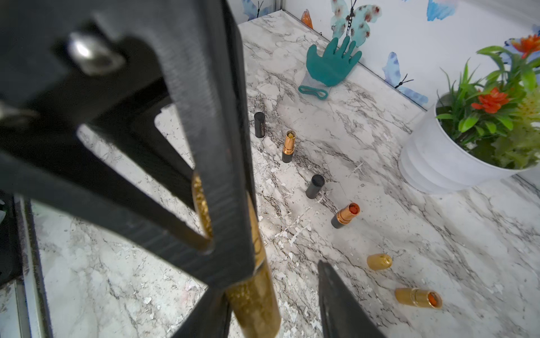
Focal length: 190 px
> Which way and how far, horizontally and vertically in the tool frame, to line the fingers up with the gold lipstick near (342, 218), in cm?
Shift 9.7 centimeters to the right and 8.8 centimeters down.
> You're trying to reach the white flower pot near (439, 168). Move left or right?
From what I can see, right.
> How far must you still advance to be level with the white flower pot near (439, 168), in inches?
7.0 inches more.
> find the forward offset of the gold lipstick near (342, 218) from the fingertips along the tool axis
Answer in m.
0.144 meters forward.
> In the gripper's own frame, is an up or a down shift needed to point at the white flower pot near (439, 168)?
Shift down.
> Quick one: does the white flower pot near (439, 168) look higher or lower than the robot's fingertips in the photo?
The white flower pot near (439, 168) is higher in the photo.
